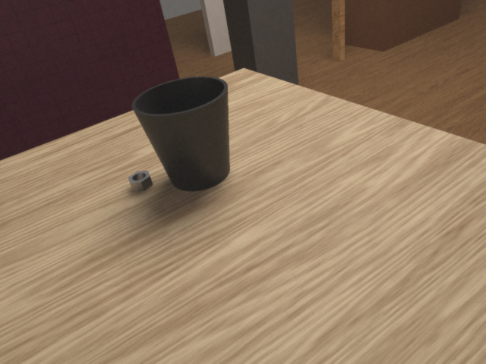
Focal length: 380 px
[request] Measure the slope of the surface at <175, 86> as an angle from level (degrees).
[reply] ~81 deg
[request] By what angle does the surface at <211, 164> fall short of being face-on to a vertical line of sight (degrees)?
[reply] ~81 deg
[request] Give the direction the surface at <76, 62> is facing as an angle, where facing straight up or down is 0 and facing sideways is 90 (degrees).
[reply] ~90 deg
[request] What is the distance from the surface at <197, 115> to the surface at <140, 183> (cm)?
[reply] ~10cm
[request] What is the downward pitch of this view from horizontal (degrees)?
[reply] ~34 deg
